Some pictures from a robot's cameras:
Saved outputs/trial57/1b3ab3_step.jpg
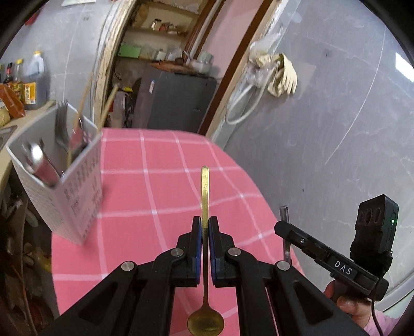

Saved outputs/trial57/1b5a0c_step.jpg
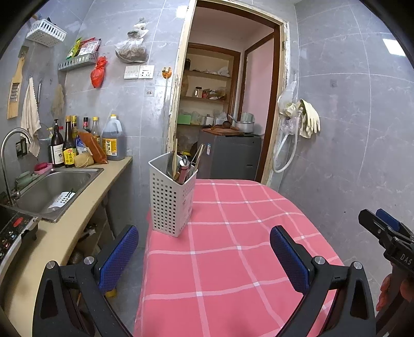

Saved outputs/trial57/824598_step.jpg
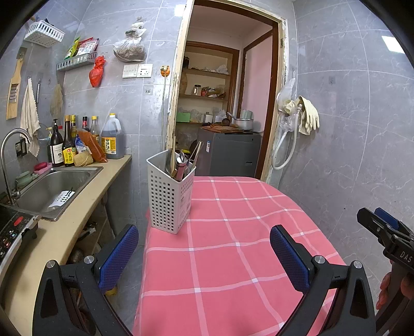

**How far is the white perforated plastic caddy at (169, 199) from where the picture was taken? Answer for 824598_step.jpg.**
31.8 centimeters

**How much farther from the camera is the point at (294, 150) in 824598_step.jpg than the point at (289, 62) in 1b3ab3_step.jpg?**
41.5 centimeters

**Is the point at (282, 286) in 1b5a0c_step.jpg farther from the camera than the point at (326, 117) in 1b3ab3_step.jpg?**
no

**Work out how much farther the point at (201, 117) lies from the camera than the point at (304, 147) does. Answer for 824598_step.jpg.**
118.0 centimeters

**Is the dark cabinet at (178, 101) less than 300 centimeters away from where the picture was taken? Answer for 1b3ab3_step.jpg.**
yes

